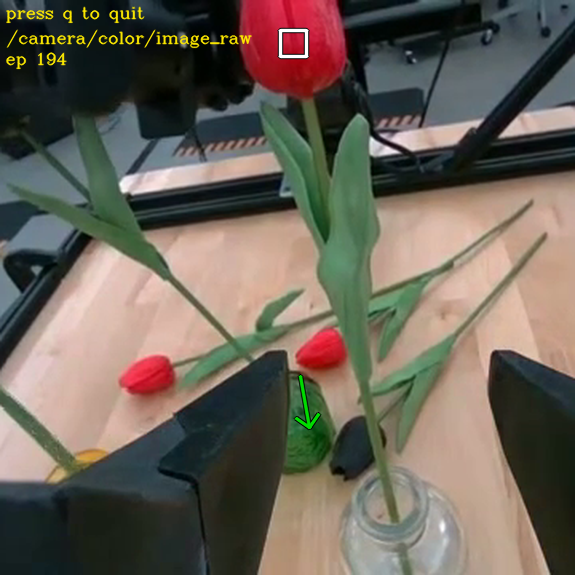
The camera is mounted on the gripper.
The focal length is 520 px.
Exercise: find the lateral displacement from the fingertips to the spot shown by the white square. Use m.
left 0.026
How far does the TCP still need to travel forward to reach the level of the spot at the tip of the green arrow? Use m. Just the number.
0.215
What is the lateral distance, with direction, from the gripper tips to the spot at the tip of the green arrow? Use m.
left 0.035
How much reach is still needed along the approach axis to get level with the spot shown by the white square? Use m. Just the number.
0.081
